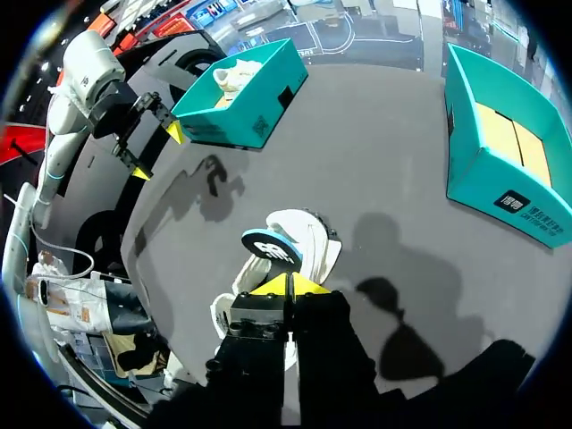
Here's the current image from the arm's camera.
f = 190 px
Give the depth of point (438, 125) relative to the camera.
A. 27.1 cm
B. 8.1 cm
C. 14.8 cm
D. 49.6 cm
A. 27.1 cm

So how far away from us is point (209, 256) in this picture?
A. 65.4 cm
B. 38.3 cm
B. 38.3 cm

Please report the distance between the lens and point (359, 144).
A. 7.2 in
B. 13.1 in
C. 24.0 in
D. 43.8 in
B. 13.1 in

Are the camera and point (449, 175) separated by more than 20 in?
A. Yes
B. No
B. No

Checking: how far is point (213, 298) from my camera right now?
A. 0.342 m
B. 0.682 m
A. 0.342 m

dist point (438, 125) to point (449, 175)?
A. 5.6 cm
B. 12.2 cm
B. 12.2 cm

